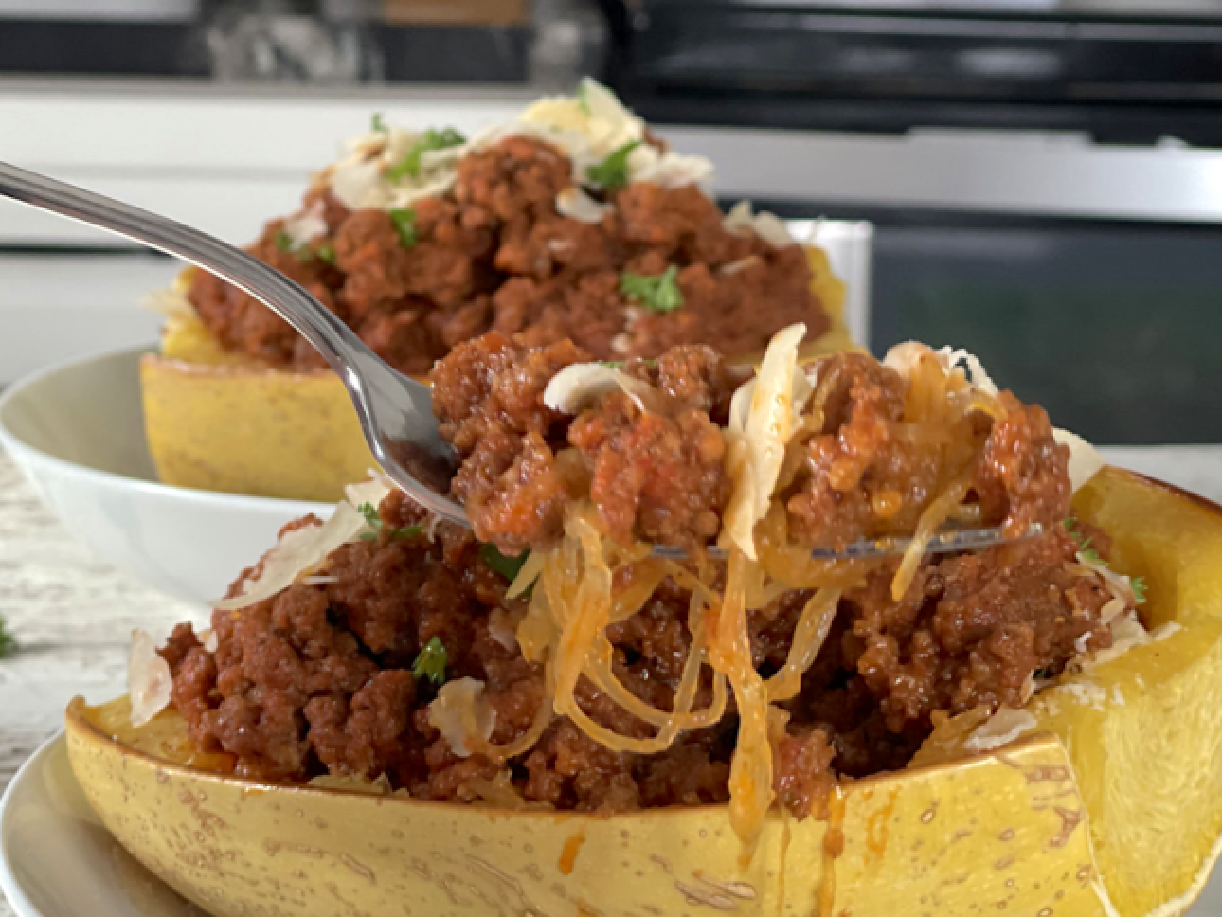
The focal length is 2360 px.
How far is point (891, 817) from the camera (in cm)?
34.3
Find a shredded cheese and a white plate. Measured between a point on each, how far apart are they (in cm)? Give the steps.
Shredded cheese: at (762, 438), depth: about 34.0 cm
White plate: at (192, 523), depth: about 48.6 cm
Offset in the image plane: about 11.0 cm
Depth offset = 48.6 - 34.0 = 14.6 cm
Straight-line distance = sqrt(offset in the image plane^2 + depth offset^2) = sqrt(11.0^2 + 14.6^2) = 18.3 cm
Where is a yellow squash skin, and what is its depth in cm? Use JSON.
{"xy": [300, 410], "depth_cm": 55.0}
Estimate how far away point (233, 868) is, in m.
0.365
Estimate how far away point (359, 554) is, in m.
0.380
